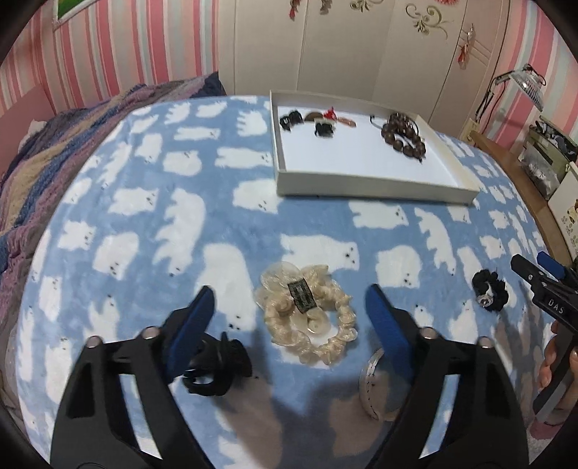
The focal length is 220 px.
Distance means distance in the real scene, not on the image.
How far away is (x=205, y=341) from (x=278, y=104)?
395 millimetres

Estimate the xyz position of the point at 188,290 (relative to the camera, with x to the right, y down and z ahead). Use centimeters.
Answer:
(-8.7, 5.2, 17.3)

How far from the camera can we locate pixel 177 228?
8.10 inches

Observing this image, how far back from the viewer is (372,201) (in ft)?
0.849

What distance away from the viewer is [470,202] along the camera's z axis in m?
0.283

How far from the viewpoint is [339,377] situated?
0.477 feet

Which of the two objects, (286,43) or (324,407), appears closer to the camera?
(324,407)

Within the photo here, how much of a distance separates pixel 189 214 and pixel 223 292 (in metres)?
0.093

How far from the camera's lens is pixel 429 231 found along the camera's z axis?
0.798 feet

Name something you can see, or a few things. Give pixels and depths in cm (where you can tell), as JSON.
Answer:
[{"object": "black scrunchie", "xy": [489, 292]}, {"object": "white tray", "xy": [361, 182], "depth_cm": 23.5}, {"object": "blue bear-print blanket", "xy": [144, 224], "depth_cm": 20.3}, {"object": "cream scrunchie", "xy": [307, 318], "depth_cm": 16.9}, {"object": "silver bangle", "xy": [370, 382]}, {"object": "wooden bead bracelet", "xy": [403, 139]}]

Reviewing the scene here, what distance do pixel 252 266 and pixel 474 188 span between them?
36.6 centimetres

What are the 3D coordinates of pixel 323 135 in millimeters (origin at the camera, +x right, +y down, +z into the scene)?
(55, -150, 329)

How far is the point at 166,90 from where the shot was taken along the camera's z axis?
3.204 ft

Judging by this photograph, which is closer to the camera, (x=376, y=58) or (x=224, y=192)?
(x=224, y=192)

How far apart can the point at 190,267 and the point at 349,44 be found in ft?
3.734

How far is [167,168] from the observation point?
25.3 centimetres

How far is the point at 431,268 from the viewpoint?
21.1cm

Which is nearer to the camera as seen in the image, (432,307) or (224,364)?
(224,364)
